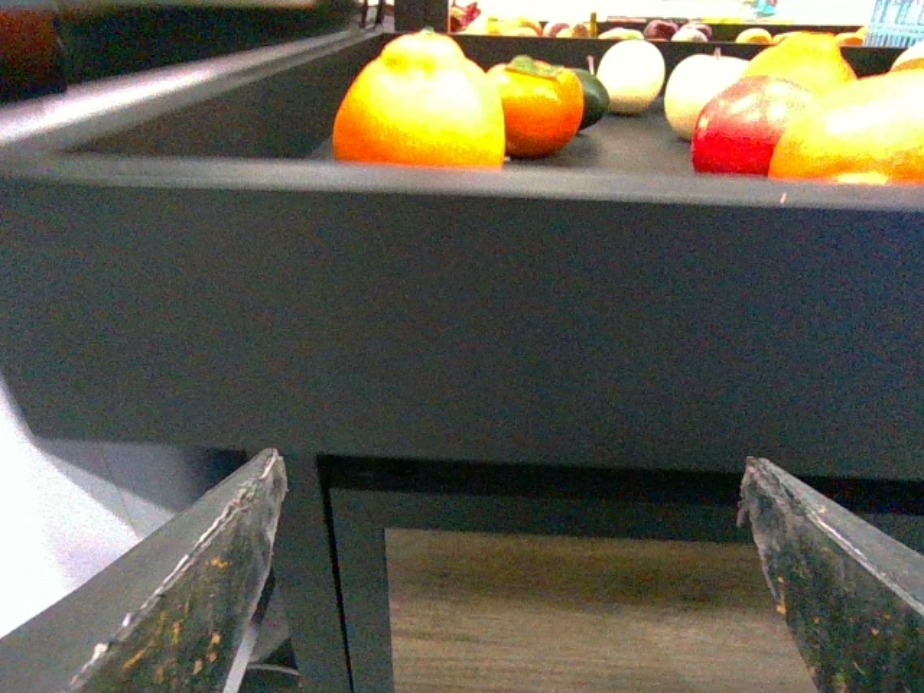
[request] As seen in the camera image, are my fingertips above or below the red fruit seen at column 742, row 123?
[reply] The fingertips appear below the red fruit seen at column 742, row 123 in the camera image.
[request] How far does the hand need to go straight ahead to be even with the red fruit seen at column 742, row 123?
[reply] About 271mm, forward only.
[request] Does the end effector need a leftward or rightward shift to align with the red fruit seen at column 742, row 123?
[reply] It's right for the red fruit seen at column 742, row 123.
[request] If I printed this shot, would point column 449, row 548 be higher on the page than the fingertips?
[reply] No.
